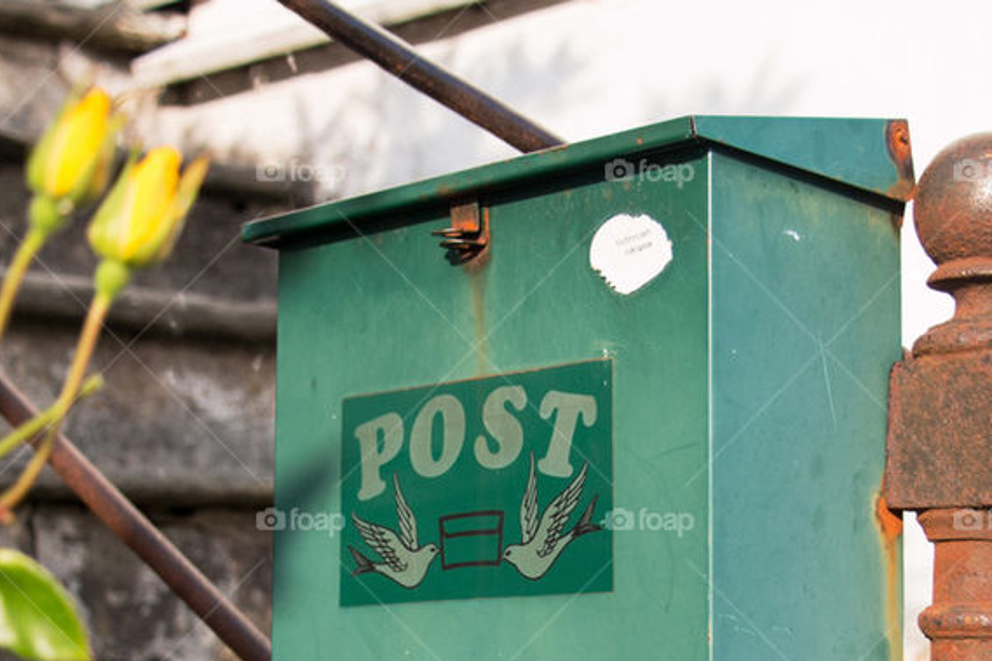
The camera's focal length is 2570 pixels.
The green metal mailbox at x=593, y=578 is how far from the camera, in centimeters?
Maybe 114.1 centimeters.

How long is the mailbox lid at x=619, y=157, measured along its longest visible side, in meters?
I make the mailbox lid at x=619, y=157 about 0.303 meters.

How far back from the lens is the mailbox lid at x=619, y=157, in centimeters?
I'd estimate 114.7 centimeters.

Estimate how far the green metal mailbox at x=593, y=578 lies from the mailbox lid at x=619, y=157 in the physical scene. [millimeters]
I get 188 millimeters.

